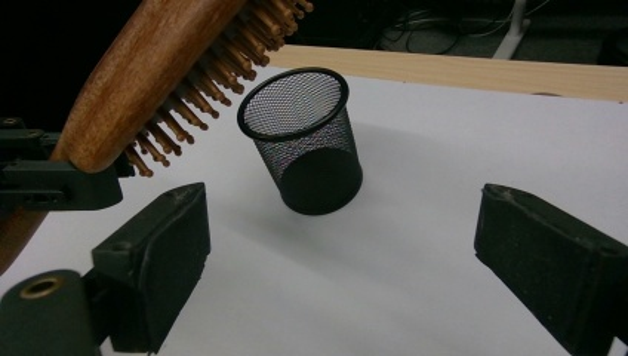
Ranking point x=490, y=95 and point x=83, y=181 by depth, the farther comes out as point x=490, y=95.
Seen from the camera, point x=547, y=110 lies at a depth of 303 mm.
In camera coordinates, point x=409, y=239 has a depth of 254 mm.
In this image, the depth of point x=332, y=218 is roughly 286 mm.
